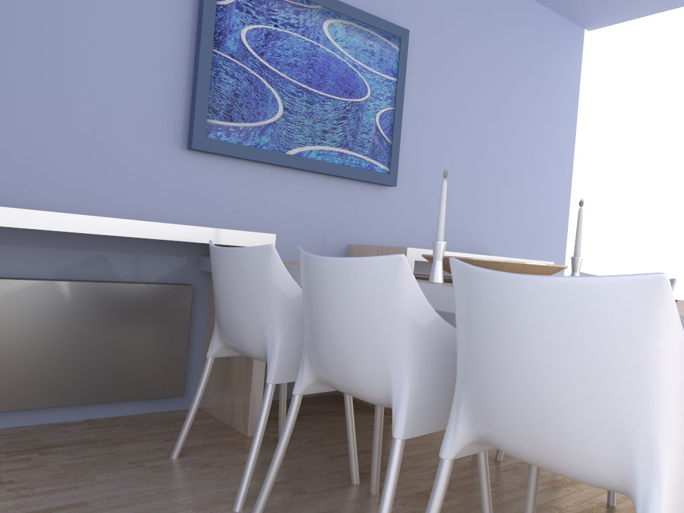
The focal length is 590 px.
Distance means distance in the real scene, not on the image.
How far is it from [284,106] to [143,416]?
1.59 metres

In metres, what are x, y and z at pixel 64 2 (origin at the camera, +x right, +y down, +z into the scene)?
(-1.10, -1.01, 2.35)

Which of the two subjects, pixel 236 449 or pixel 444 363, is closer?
pixel 444 363

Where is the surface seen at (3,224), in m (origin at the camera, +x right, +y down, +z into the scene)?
(-1.06, -0.10, 1.86)

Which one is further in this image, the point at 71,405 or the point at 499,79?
the point at 499,79

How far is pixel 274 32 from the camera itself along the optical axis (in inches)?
113

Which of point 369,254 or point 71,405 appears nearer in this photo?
point 71,405

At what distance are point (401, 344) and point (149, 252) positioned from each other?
159 cm

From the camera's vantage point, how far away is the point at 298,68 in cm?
296

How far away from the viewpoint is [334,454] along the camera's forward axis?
7.57 ft

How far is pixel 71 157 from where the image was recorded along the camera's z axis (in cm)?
240

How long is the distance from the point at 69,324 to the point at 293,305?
106cm

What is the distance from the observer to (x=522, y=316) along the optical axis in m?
1.04

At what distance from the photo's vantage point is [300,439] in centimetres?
245

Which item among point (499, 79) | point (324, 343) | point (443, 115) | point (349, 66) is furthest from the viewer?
point (499, 79)

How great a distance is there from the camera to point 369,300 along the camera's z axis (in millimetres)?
1408

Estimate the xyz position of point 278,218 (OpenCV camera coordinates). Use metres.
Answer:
(-0.32, -0.20, 3.01)

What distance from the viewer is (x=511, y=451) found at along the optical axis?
3.75 ft

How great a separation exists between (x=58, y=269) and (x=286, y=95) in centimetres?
132

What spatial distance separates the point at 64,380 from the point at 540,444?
1.95 m

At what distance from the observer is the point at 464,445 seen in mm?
1250

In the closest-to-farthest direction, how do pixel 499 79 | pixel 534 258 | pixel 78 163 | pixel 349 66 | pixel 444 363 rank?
pixel 444 363 → pixel 78 163 → pixel 349 66 → pixel 499 79 → pixel 534 258

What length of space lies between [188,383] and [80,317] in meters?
0.62
